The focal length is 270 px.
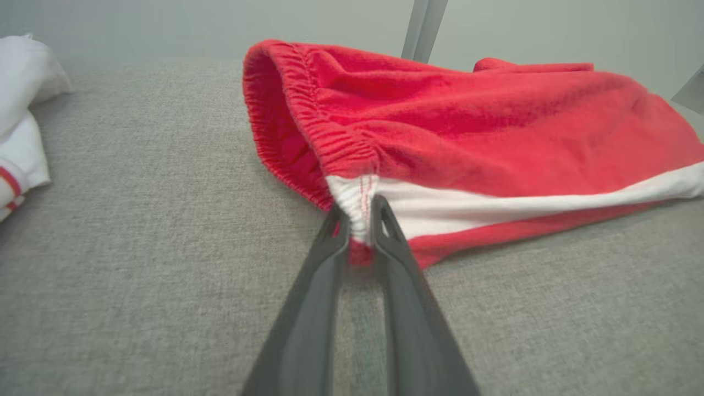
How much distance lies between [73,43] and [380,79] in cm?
63.7

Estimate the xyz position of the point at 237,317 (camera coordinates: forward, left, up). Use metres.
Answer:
(0.098, 0.043, -0.048)

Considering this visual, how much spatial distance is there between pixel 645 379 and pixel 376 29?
60.3cm

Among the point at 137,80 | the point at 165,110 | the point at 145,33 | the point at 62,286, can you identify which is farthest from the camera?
the point at 145,33

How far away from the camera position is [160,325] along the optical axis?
0.092m

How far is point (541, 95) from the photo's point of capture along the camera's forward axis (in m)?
0.142

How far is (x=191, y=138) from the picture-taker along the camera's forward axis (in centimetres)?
16.2

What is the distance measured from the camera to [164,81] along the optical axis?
0.691 ft

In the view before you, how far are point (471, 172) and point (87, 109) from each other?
0.804ft

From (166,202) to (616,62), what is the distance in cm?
108.3

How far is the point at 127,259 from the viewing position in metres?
0.106

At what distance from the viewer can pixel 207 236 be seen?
0.118 metres

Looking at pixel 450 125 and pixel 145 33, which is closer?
pixel 450 125

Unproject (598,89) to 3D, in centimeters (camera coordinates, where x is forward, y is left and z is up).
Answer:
(16.1, -15.2, 6.2)

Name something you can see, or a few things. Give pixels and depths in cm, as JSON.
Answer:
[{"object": "red knit shorts", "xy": [468, 126], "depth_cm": 13.5}]

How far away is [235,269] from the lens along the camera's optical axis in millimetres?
109

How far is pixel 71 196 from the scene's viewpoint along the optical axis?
0.403 ft

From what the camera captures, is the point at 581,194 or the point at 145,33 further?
the point at 145,33
